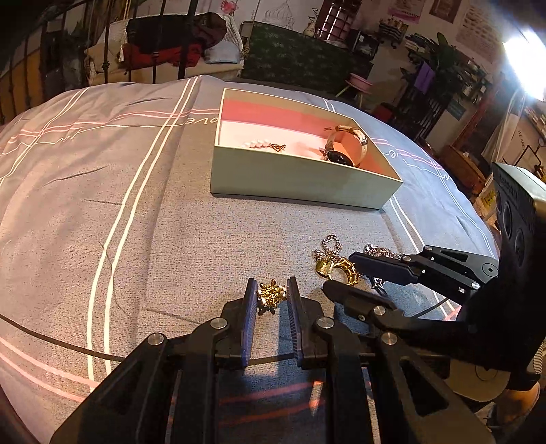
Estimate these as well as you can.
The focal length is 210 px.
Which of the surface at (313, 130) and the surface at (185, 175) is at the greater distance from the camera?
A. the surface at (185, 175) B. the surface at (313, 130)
B
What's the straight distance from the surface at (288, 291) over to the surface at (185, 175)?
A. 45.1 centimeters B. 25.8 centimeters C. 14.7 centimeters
C
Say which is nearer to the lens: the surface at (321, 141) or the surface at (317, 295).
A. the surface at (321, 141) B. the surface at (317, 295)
B
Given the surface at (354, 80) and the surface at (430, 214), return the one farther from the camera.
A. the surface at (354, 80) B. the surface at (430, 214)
A
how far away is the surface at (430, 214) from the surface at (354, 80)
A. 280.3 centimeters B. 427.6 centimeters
A
